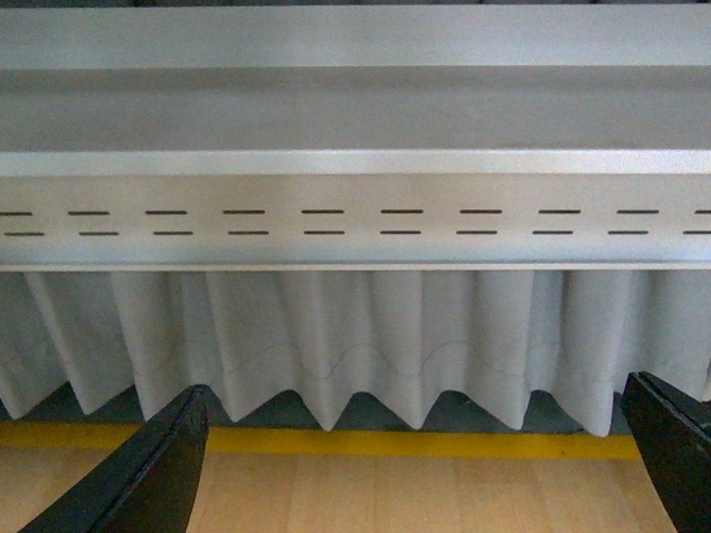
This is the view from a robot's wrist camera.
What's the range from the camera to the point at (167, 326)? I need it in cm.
Looks like 74.1 cm.

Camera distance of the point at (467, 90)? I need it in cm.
The camera is 51.1 cm from the point at (467, 90).

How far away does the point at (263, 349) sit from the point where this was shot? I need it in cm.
About 77.2 cm.

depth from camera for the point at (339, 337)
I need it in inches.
Around 30.1 in.

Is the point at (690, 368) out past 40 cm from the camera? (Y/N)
Y

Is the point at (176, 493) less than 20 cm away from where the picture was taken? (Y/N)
Y

